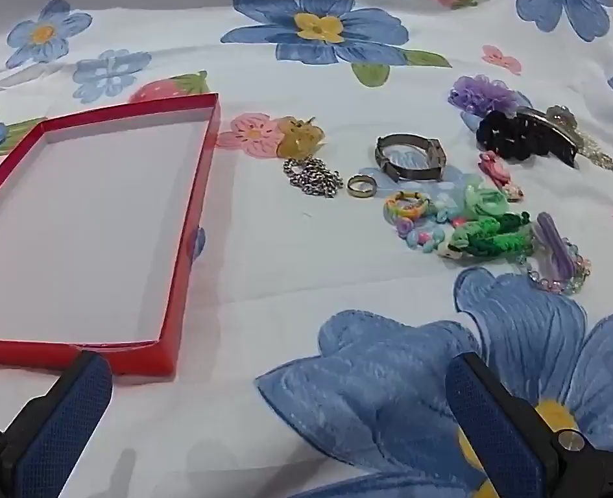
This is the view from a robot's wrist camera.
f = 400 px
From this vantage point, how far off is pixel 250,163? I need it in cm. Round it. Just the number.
33
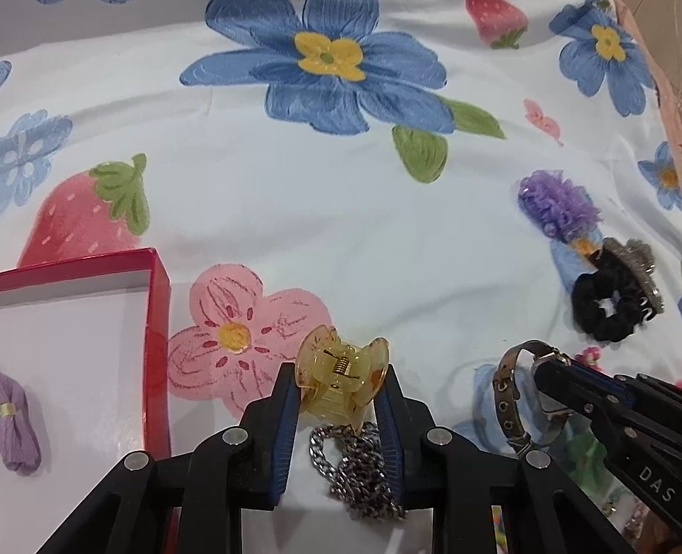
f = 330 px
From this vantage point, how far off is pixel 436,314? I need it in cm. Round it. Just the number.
17
